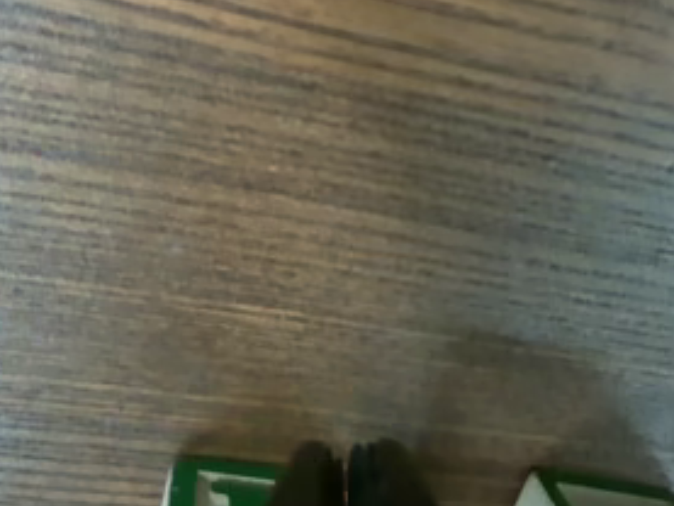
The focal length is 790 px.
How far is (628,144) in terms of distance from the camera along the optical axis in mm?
112

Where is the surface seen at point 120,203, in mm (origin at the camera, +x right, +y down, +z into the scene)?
(-28, -7, 104)

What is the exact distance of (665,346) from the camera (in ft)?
0.412

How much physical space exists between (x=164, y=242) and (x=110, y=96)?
21 millimetres

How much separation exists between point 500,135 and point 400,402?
43 mm

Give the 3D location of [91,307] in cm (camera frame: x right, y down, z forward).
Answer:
(-3.3, 0.7, 10.9)

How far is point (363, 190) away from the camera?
0.357 feet

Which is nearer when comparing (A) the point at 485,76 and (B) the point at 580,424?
(A) the point at 485,76

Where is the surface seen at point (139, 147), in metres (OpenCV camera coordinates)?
(-0.025, -0.014, 0.102)

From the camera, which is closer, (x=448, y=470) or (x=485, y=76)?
(x=485, y=76)

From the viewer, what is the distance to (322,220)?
4.31 inches

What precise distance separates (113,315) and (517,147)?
0.199 feet

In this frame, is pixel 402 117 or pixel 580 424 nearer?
pixel 402 117

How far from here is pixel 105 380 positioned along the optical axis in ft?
0.371

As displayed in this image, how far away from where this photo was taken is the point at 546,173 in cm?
11.2

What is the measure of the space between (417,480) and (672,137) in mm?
65

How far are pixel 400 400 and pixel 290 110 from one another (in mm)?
48

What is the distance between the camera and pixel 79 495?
0.391 ft

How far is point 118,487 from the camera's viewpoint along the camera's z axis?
0.120 m

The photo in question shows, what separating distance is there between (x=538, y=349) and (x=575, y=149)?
32 mm

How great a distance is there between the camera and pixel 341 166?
4.21 inches
